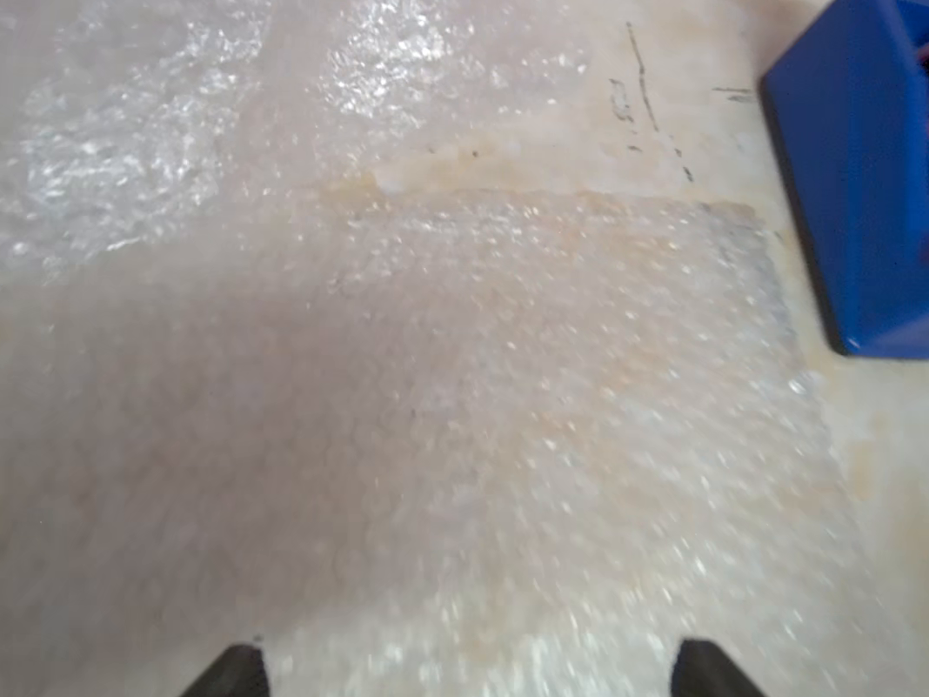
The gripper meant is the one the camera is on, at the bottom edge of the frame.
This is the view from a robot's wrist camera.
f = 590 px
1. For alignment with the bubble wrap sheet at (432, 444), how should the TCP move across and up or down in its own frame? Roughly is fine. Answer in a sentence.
In the gripper's own frame, pointing the fingers straight at the bubble wrap sheet at (432, 444) calls for a shift of 11 millimetres left and 30 millimetres down.
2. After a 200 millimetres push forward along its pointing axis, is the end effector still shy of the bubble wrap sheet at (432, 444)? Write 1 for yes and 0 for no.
0
